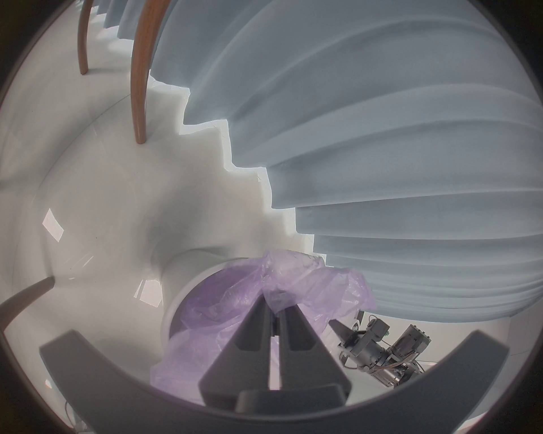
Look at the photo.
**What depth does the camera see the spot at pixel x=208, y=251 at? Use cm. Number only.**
39.0

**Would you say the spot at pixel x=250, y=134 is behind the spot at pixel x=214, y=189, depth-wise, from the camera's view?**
no

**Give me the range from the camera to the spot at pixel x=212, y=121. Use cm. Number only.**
38.0

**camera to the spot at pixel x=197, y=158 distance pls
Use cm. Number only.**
36.5

